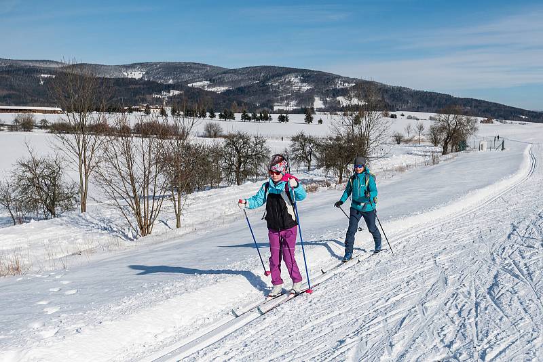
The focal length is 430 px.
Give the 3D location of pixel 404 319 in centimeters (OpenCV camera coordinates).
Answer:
(160, 167, 521)

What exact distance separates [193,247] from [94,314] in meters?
5.61

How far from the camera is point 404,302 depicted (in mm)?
5828

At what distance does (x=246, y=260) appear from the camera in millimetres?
8531

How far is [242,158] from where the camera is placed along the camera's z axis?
54.2 meters

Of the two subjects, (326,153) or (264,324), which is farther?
(326,153)

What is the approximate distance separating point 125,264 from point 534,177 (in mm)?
20586

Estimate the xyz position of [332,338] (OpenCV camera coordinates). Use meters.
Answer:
(0.68, 1.75, 4.80)

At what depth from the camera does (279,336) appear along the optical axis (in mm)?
4980

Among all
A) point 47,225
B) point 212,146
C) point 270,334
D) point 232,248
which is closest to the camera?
point 270,334

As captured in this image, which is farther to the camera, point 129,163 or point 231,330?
point 129,163

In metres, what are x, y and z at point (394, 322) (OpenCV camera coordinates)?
(1.46, 1.68, 5.14)

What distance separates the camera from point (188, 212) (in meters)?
25.0

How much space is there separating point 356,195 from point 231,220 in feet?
34.7

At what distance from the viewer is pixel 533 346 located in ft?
13.8

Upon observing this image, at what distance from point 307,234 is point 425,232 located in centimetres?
296

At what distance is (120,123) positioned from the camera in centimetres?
1778

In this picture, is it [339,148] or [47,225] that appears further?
[339,148]

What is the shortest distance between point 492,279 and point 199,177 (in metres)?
29.9

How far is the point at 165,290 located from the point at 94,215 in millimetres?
19298

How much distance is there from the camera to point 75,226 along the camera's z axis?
69.6 ft

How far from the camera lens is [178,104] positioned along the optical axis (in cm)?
1988

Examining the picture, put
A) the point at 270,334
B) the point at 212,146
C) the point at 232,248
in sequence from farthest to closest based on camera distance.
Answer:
the point at 212,146 > the point at 232,248 > the point at 270,334
